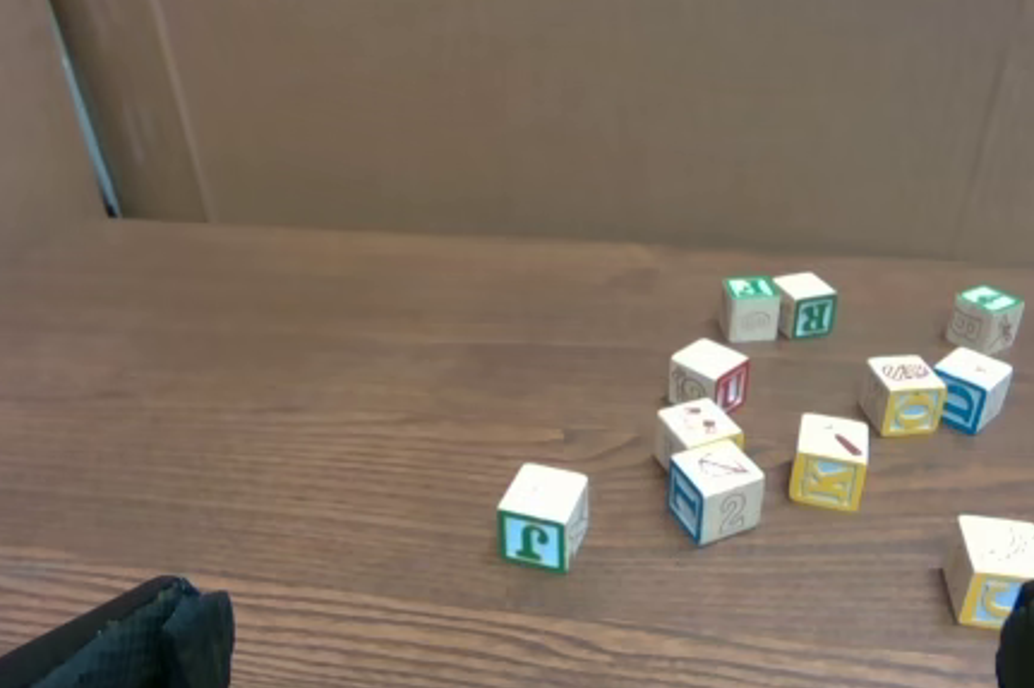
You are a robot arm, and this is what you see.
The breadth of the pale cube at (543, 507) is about 0.038 metres.
